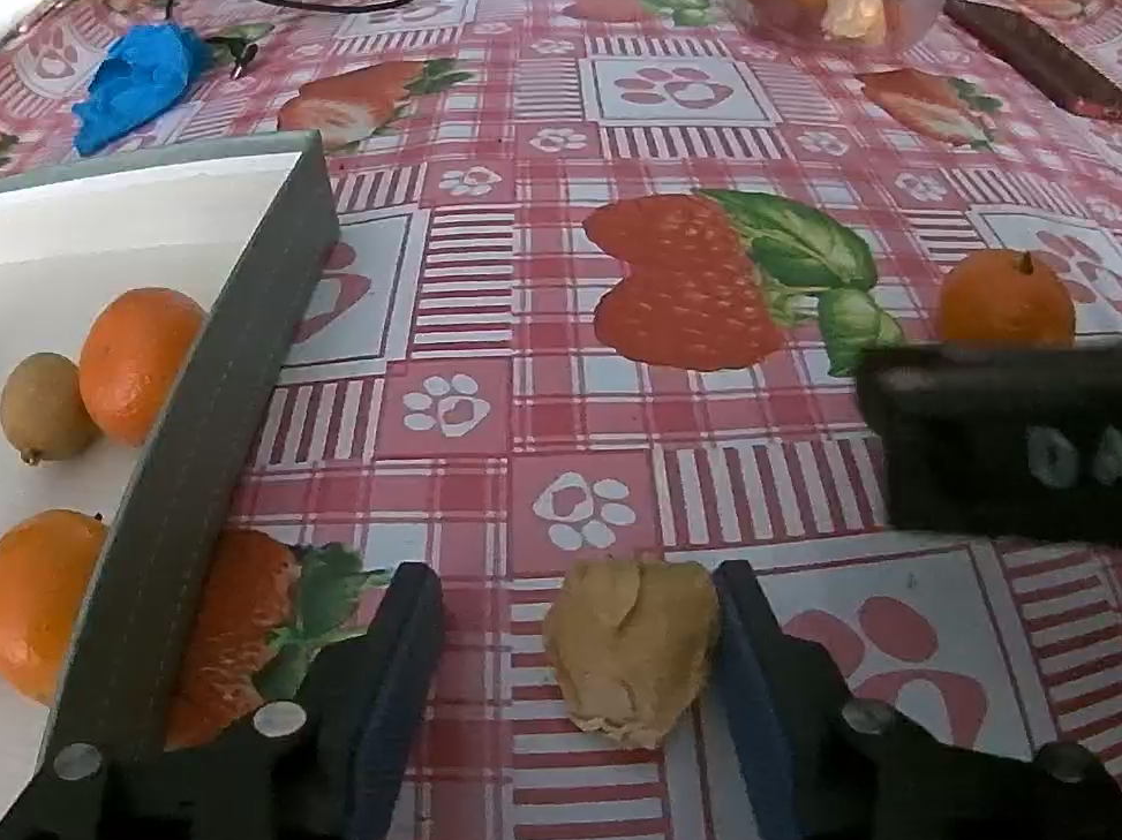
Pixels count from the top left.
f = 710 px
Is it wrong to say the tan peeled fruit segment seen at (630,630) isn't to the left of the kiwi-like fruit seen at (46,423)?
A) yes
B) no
B
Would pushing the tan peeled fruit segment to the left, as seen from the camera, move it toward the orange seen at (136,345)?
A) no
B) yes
B
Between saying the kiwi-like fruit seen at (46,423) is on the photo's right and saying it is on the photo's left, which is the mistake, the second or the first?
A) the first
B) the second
A
